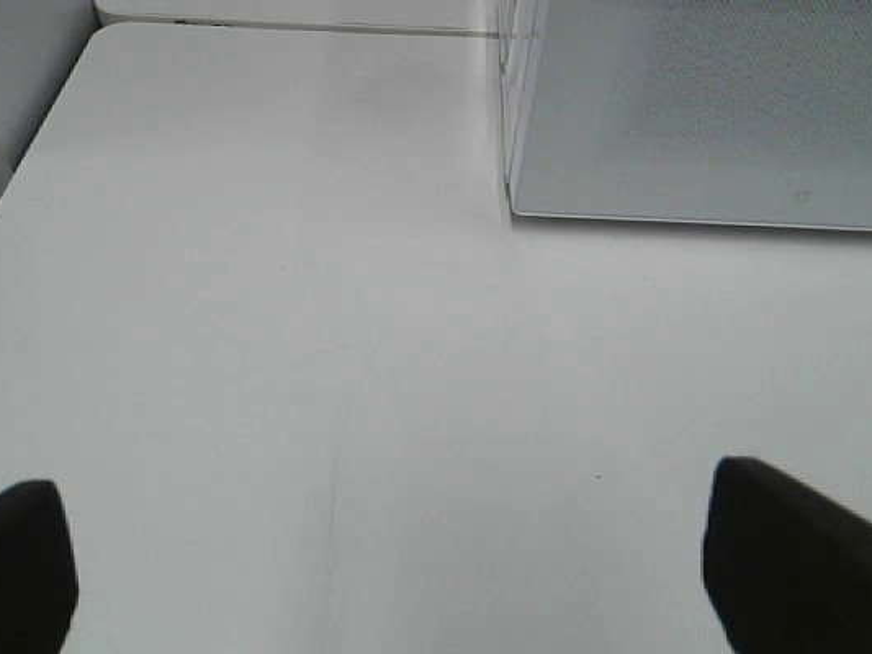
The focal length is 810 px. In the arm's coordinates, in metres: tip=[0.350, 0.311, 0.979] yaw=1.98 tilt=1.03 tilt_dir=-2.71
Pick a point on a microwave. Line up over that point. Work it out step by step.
Microwave: pixel (714, 105)
Where the gripper would land: below the image
Error right in the image: about 0.180 m
Error up in the image: about 0.344 m
Image right, in the arm's axes = (cos(yaw), sin(yaw)) = (cos(1.98), sin(1.98)) = (-0.398, 0.917)
Image up, in the arm's axes = (-sin(yaw), cos(yaw)) = (-0.917, -0.398)
Move = error right * image right + error up * image up = 0.180 * (-0.398, 0.917) + 0.344 * (-0.917, -0.398) = (-0.387, 0.028) m
Target = tip + move = (0.350, 0.311) + (-0.387, 0.028) = (-0.037, 0.339) m
Length of the move = sqrt((-0.387)^2 + 0.028^2) = 0.388 m
Already lined up (within 0.02 m)? 0.388 >= 0.02, so no
